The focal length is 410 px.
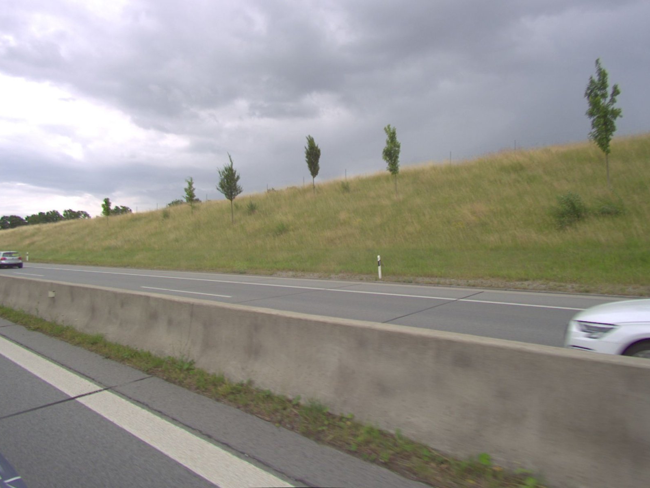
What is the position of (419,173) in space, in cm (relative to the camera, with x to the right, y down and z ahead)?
(804, -584, 3537)

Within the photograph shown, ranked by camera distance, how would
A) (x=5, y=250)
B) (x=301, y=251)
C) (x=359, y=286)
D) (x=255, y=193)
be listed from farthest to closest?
(x=5, y=250), (x=255, y=193), (x=301, y=251), (x=359, y=286)

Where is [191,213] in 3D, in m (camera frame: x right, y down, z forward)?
(-16.96, -3.75, 50.37)

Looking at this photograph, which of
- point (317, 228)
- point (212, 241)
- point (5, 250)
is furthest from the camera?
point (5, 250)

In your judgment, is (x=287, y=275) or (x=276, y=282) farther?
(x=287, y=275)

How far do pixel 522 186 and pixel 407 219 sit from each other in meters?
7.52

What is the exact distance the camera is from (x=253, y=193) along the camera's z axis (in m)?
46.8

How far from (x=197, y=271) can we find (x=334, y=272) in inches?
450

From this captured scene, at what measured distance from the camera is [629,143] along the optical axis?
1119 inches

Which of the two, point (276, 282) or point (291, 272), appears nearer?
point (276, 282)

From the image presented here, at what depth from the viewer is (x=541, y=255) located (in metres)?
17.9

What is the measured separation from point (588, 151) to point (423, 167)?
1245cm

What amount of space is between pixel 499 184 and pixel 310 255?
1372 cm

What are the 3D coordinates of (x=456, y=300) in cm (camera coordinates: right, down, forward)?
(396, 166, 1255)

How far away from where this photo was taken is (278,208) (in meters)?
39.6

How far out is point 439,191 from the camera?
99.1 ft

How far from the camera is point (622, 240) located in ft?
56.4

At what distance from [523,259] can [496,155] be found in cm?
1851

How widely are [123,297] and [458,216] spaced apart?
18.4 meters

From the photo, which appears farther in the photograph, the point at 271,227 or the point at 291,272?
the point at 271,227

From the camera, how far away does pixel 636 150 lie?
25.6 meters

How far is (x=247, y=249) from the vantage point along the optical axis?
3067cm

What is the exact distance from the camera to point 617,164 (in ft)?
83.1
